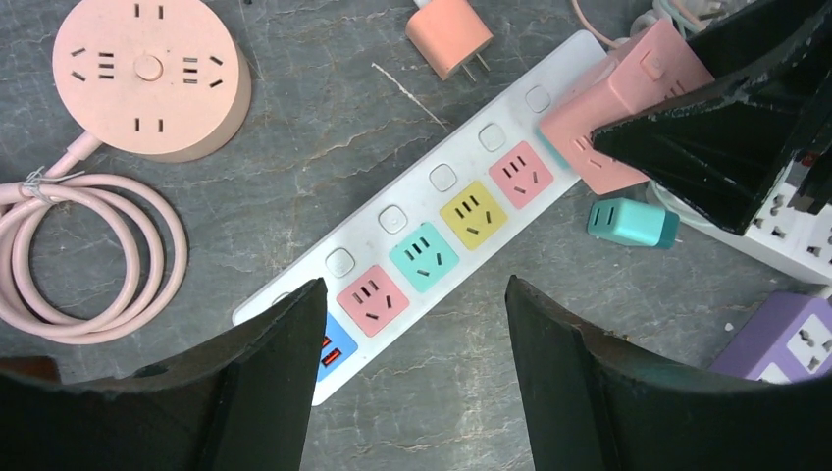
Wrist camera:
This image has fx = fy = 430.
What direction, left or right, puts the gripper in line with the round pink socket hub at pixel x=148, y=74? left
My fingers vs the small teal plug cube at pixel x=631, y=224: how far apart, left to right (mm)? 140 mm right
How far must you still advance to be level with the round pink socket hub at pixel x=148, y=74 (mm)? 147 mm
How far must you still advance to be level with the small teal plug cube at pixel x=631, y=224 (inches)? 4.1 in
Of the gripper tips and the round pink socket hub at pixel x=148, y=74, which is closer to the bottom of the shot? the gripper tips
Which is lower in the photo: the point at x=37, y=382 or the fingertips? the point at x=37, y=382
